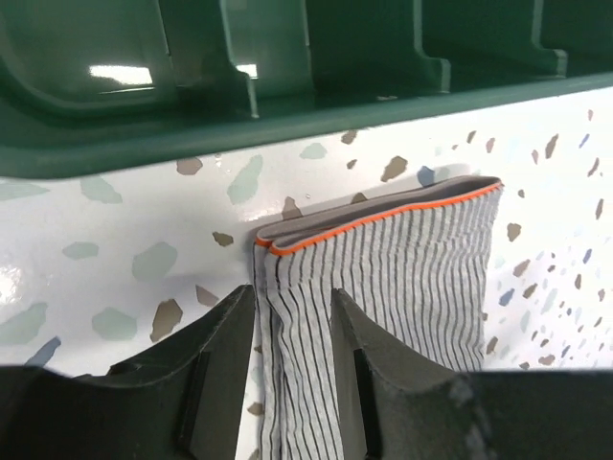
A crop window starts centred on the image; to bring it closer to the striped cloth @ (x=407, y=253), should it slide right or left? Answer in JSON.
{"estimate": "right"}

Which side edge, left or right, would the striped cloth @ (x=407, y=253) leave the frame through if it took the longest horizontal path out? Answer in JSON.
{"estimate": "left"}

